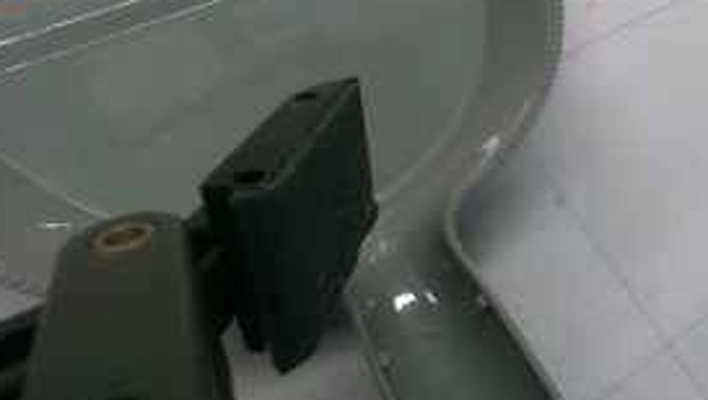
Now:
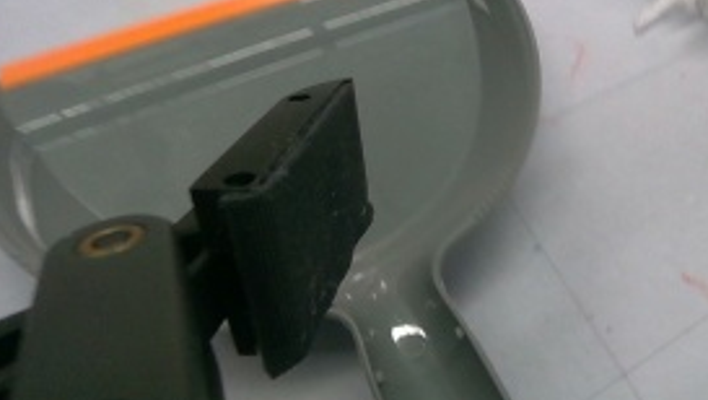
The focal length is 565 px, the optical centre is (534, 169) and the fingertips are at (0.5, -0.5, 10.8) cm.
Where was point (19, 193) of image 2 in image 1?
out of view
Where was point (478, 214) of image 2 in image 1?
[491, 164]
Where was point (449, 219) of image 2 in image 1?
[458, 168]
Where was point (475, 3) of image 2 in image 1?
out of view
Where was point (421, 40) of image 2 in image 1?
out of view
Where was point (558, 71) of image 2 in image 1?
[574, 0]
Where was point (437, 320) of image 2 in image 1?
[451, 286]
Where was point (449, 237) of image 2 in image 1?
[460, 190]
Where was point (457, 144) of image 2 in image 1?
[461, 84]
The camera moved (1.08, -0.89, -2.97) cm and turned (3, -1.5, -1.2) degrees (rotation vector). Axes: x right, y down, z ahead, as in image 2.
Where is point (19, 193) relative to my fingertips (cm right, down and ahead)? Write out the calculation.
Same point in image 1: out of view, so can't triangulate
Depth by eye ~ 18.1 cm
Right of the camera ~ -16.7 cm
Down from the camera ~ 0.8 cm
From the fingertips = (right, down, depth) - fingertips = (-16.7, 0.8, 18.1) - (0.5, -0.5, 10.8) = (-17.2, 1.3, 7.3) cm
Is that point where the fingertips would close? no
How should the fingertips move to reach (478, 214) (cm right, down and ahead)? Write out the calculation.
Same point in image 1: (491, 164)
Lens distortion: small
Without the rotation = (491, 164) rotated by (-3, 1.5, 1.2) degrees = (506, 193)
Parallax in x = 506 - 478 = 28 px
Pixels from centre = 506 - 534 = -28 px
Depth = (focal length * move right - pixels from centre * move ahead) / parallax = (565 * 1.08 - (-28) * (-2.97)) / 28 = (610.2 - 83.16) / 28 = 527.04 / 28 = 18.8 cm
Right of the camera = (x - centre x) * depth / focal length = (478 - 534) * 18.8 / 565 = -1.9 cm
Down from the camera = (y - centre y) * depth / focal length = (214 - 169) * 18.8 / 565 = 1.5 cm
From the fingertips = (right, down, depth) - fingertips = (-1.9, 1.5, 18.8) - (0.5, -0.5, 10.8) = (-2.4, 2.0, 8.0) cm
Is that point where the fingertips would close? no
